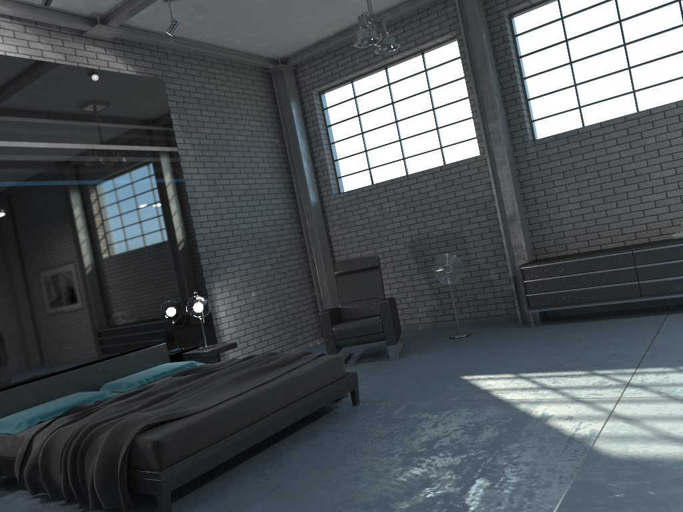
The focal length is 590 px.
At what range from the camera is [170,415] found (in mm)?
3499

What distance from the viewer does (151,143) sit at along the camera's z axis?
6349 mm

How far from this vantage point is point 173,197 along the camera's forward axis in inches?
255

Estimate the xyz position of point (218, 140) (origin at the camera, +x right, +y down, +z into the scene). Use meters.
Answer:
(-1.53, -1.44, 7.37)

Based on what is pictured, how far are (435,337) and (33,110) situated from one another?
15.8ft

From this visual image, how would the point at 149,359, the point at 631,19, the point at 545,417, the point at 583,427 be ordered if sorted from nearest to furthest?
the point at 583,427 → the point at 545,417 → the point at 149,359 → the point at 631,19

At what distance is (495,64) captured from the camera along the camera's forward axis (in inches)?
268

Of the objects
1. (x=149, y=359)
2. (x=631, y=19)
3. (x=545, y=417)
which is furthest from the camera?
(x=631, y=19)

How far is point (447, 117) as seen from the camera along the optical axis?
292 inches

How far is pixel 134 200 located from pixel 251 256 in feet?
6.07

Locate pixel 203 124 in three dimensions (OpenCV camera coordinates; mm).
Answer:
(-1686, -1604, 7203)

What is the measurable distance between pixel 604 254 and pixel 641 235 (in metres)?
0.62

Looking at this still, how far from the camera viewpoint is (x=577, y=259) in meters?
6.05

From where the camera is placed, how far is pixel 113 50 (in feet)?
20.8

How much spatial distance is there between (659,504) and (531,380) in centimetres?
208

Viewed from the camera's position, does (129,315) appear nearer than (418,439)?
No

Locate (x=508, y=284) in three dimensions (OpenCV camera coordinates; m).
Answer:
(1.98, 0.34, 7.03)

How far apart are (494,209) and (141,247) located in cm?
400

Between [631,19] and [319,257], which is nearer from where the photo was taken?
[631,19]

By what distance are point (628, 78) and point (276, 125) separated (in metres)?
4.46

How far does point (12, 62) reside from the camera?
5.26m

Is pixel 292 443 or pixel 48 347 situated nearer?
pixel 292 443

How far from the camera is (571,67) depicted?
6.51 meters
